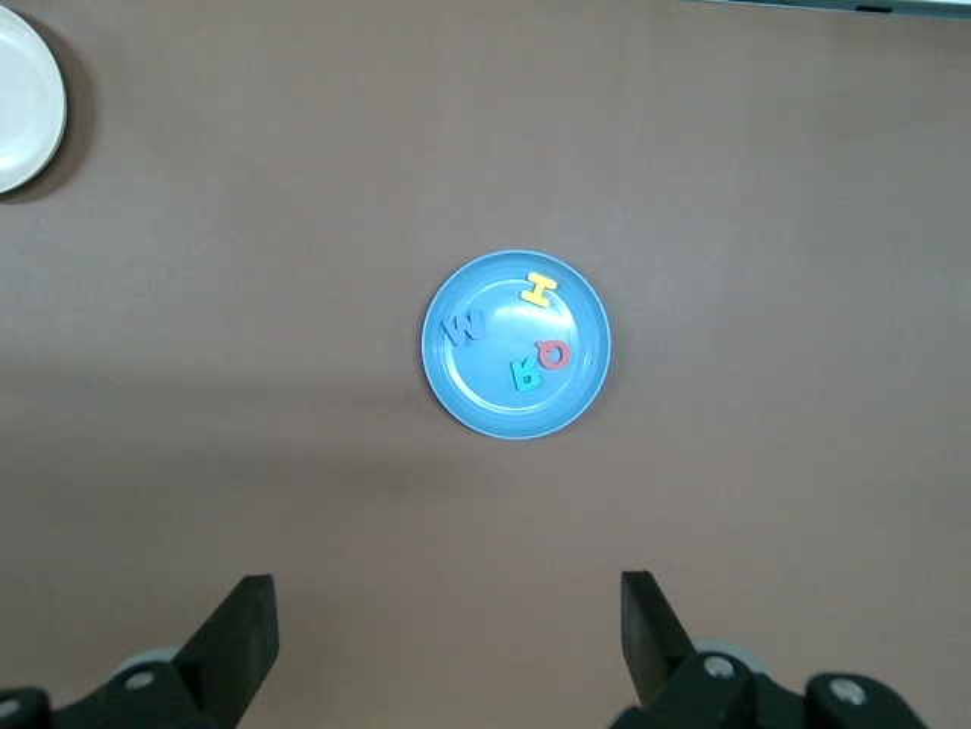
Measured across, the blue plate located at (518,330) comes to 8 inches.
